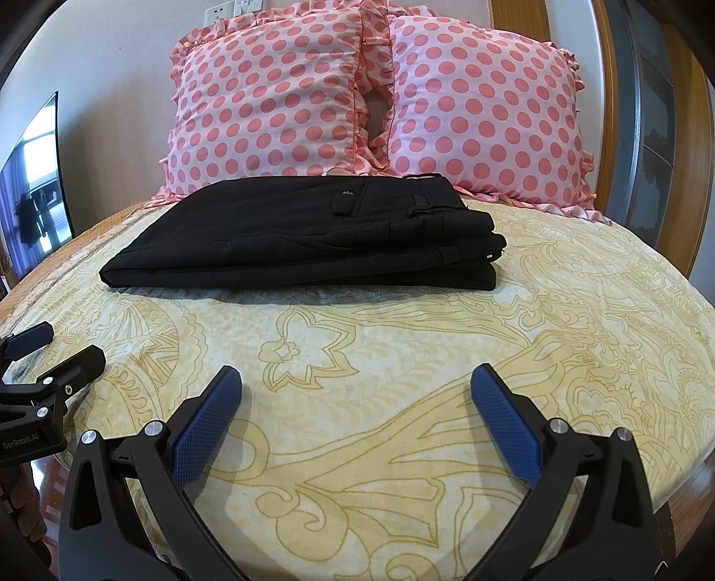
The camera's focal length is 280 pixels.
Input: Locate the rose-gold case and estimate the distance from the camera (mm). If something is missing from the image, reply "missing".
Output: missing
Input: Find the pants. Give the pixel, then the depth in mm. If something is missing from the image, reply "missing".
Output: (303, 236), 158 millimeters
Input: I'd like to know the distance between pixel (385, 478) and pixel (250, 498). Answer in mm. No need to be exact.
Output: 47
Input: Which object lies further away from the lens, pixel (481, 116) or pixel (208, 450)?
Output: pixel (481, 116)
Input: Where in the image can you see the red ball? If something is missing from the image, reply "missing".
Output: missing
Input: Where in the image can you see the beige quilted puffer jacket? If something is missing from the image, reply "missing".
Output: missing
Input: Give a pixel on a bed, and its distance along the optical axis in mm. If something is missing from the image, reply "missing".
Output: (402, 357), 126 millimeters
